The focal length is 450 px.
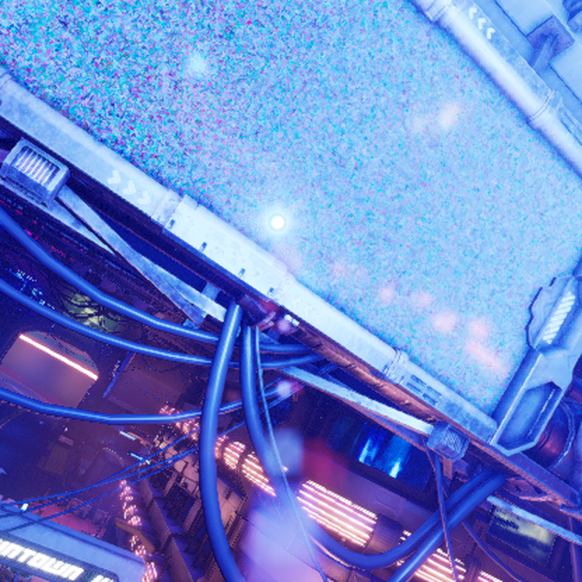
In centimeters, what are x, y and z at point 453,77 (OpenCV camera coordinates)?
(145, -186, 433)

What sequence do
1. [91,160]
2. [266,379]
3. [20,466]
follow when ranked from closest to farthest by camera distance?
[91,160] → [266,379] → [20,466]

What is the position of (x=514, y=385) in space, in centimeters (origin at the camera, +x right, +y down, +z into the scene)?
(227, 98, 450)

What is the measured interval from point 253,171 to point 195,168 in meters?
0.46

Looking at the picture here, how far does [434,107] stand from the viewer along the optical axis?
4261mm

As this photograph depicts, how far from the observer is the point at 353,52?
4.00 meters

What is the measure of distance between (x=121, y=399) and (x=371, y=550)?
113 ft

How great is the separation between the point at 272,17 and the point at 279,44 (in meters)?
0.19

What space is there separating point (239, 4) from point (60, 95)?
1501 mm

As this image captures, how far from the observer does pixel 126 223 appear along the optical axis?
15.8 ft

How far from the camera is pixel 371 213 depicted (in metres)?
4.06

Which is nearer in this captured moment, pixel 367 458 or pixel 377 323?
pixel 377 323

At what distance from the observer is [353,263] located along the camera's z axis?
157 inches

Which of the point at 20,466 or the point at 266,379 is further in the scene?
the point at 20,466

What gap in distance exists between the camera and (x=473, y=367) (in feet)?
14.5

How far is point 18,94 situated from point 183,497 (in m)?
19.0

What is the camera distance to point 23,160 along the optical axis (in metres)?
3.73

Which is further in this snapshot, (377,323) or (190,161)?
(377,323)

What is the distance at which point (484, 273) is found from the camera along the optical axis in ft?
14.6

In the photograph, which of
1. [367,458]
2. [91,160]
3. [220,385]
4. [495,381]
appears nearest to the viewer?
[91,160]

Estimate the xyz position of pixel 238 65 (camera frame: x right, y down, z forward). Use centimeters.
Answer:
(-40, -169, 369)

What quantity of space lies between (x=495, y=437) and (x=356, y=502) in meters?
6.67

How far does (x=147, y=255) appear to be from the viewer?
6.16 m
